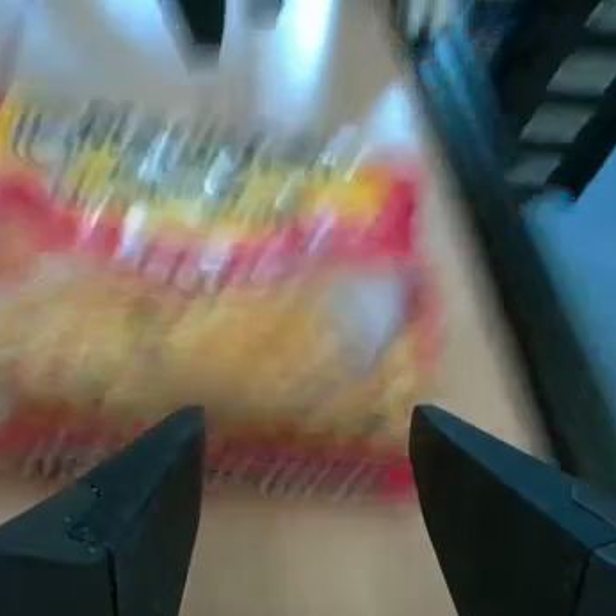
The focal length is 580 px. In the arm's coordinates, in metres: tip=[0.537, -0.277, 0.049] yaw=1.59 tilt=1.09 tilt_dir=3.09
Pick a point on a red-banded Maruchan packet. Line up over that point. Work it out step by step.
Red-banded Maruchan packet: pixel (170, 266)
Spot straight below the gripper: (273, 515)
Offset right in the picture ≈ -0.029 m
Offset up in the picture ≈ 0.047 m
Picture right, in the arm's axes = (cos(yaw), sin(yaw)) = (cos(1.59), sin(1.59)) = (-0.019, 1.000)
Picture up, in the arm's axes = (-sin(yaw), cos(yaw)) = (-1.000, -0.019)
Move = offset right × picture right + offset up × picture up = -0.029 × (-0.019, 1.000) + 0.047 × (-1.000, -0.019) = (-0.046, -0.030) m
Target = tip + move = (0.537, -0.277) + (-0.046, -0.030) = (0.491, -0.307) m
Length of the move = √((-0.046)² + (-0.030)²) = 0.055 m
Lined up to begin with (within 0.02 m)? 0.055 ≥ 0.02, so no
